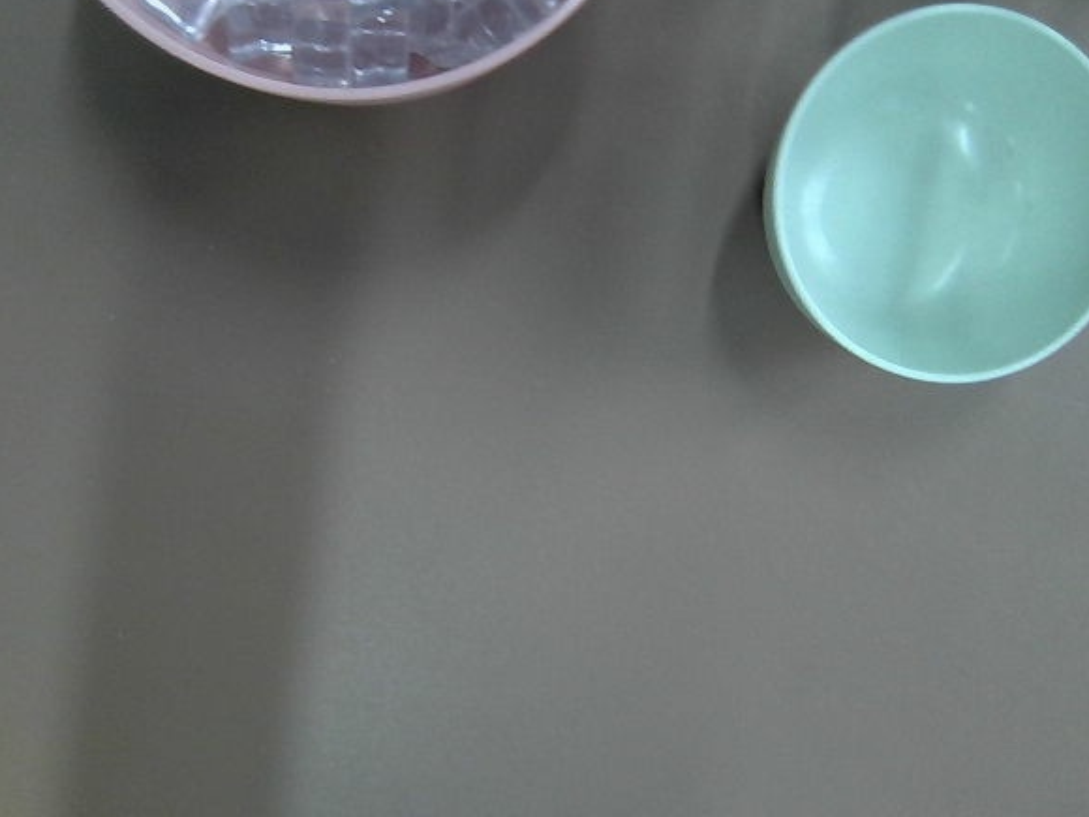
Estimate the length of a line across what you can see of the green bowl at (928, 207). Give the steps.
Real size ≈ 13.2 cm
Edge pixels: (929, 8), (929, 380)
Size in pixels = 380 - 8 = 372 px
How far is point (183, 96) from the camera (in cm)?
34.8
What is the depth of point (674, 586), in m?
0.37
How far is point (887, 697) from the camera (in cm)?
38.1
